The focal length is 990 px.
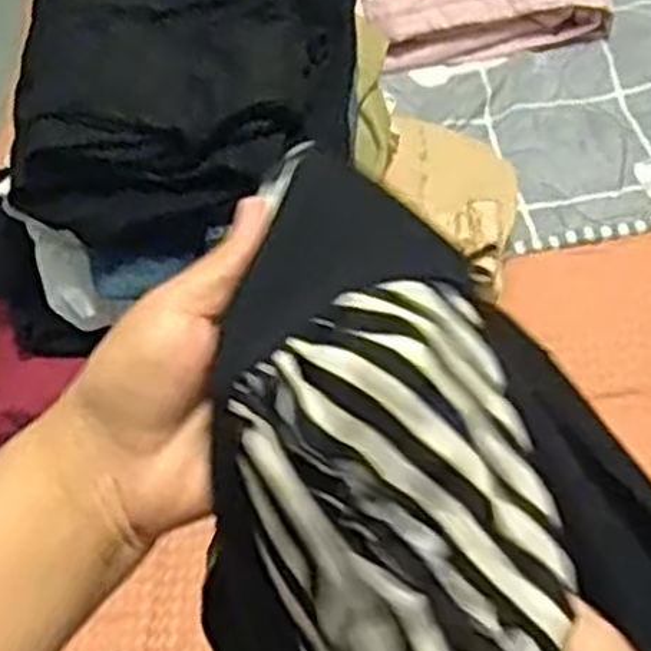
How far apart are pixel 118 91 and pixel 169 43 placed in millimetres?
57

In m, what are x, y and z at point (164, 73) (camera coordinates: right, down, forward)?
(-0.128, -0.199, 0.771)

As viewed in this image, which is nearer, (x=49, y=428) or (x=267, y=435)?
(x=267, y=435)

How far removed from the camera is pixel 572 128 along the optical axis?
1155mm

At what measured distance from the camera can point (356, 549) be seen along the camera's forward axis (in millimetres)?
319

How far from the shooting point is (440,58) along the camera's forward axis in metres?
1.214

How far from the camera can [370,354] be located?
1.067ft

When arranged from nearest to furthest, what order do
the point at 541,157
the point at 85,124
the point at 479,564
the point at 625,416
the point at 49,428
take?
the point at 479,564 < the point at 49,428 < the point at 85,124 < the point at 625,416 < the point at 541,157

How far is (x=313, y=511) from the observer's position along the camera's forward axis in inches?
12.38

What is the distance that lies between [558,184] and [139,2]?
1.706 feet

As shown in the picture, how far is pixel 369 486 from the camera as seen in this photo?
31.6cm

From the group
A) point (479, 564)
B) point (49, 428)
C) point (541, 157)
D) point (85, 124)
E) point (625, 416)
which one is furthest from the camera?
point (541, 157)

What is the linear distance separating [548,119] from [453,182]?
0.223m

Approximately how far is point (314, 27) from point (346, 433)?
1.855 ft

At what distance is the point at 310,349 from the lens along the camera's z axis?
324 mm

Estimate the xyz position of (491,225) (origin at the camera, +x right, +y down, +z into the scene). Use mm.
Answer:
(160, -97, 962)

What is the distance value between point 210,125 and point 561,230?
1.560 ft

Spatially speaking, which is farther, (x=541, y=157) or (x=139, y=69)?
(x=541, y=157)

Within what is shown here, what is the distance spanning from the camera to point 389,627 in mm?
314

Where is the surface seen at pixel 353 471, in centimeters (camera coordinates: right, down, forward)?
(0.9, 4.5, 31.6)

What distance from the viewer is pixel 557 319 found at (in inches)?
40.49

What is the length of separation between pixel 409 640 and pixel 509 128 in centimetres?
92.6

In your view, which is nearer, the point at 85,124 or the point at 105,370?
the point at 105,370
